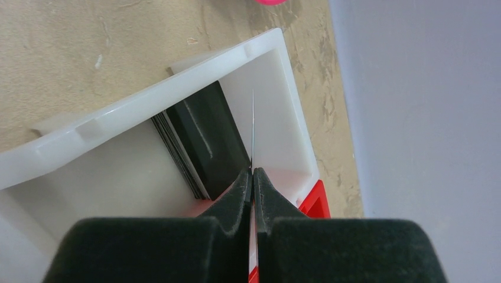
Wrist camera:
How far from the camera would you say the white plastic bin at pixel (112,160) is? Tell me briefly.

About 164 mm from the camera.

